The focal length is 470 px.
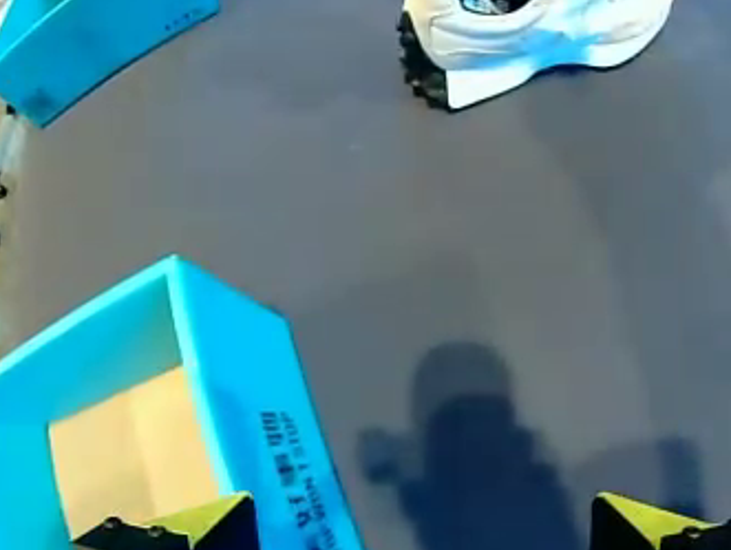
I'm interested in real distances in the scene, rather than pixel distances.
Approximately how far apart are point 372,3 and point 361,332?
351 mm

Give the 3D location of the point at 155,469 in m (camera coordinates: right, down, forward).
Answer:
(-0.179, 0.154, 0.336)

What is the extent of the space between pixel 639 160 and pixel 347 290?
260mm

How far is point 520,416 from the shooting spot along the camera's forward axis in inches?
11.55

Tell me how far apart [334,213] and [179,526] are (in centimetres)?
30.3

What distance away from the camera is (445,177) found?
35.9 centimetres

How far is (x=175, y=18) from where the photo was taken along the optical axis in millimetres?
480

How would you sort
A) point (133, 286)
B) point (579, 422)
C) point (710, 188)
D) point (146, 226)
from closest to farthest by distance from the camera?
point (133, 286) → point (579, 422) → point (710, 188) → point (146, 226)

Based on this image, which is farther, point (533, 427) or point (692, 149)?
point (692, 149)

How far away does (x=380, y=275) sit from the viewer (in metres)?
0.345

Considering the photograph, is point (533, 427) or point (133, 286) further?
point (533, 427)

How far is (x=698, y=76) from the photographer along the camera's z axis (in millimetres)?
341

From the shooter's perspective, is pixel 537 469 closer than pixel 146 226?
Yes

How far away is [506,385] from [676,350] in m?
0.132

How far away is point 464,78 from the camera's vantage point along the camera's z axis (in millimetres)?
350

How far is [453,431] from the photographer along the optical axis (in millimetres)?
300

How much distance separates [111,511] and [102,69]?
512 mm

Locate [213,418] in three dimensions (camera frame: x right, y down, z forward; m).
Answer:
(-0.069, 0.062, 0.194)

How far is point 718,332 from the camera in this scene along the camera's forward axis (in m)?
0.275

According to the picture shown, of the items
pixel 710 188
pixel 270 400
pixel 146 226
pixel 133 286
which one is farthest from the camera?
pixel 146 226

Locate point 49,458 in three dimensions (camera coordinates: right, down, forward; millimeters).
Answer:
(-322, 167, 361)

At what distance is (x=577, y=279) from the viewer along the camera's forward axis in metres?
0.312

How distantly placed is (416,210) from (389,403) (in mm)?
145
